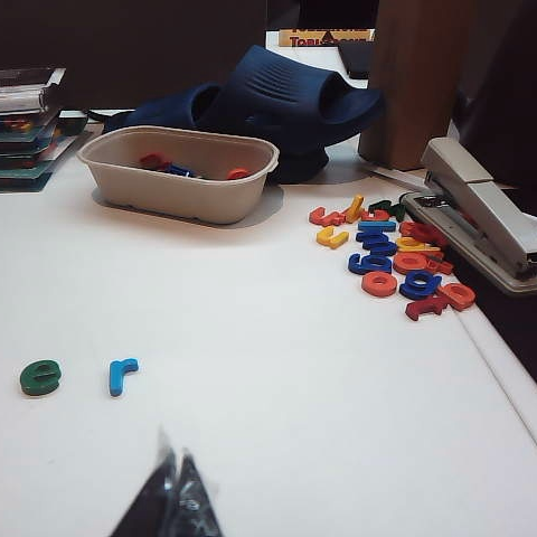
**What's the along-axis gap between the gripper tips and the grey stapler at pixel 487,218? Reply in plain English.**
11.2 inches forward.

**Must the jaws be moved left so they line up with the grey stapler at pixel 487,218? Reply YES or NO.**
NO

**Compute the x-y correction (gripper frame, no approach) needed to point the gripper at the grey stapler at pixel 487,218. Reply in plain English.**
It's 7.8 inches right and 3.4 inches down.

